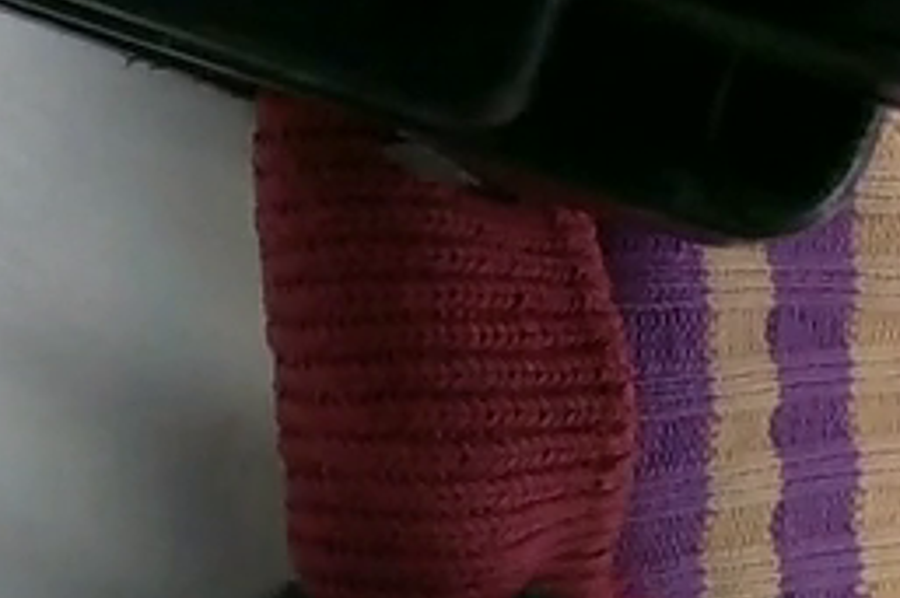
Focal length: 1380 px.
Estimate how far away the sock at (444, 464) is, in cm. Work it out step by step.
Physical size ≈ 3.6 cm
Opposite edges: (287, 480), (632, 447)
Apparent size = √((632 - 287)² + (480 - 447)²) = 347 px
Distance = focal length · physical size / apparent size = 1380 · 3.6 / 347 = 14.3 cm
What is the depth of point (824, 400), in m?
0.16
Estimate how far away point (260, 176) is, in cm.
13.2
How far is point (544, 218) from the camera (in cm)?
13.7
